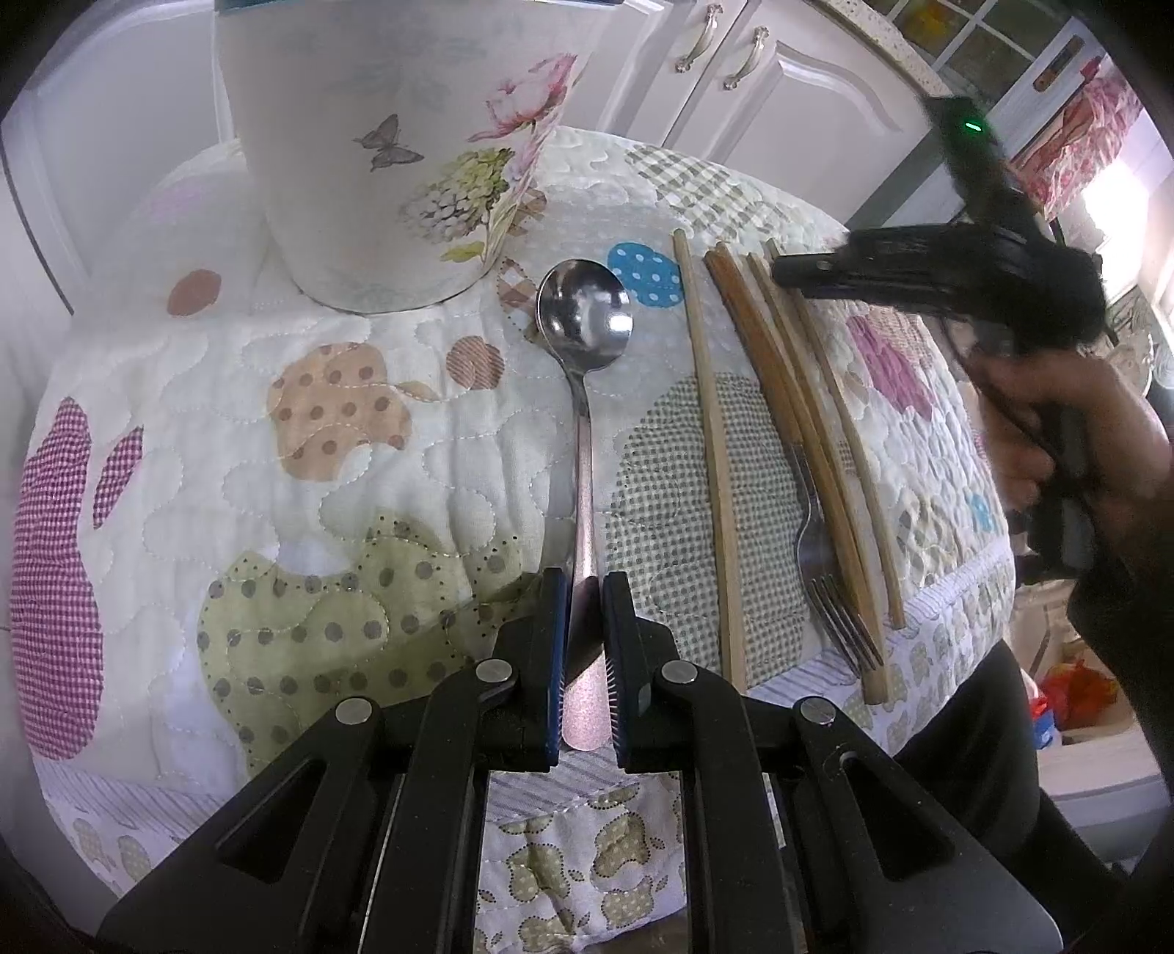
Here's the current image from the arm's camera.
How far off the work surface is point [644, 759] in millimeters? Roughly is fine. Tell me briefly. Its height is 50 mm.
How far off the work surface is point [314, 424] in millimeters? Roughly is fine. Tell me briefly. It's 0 mm up.
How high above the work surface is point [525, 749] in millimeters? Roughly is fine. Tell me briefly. It's 47 mm up.
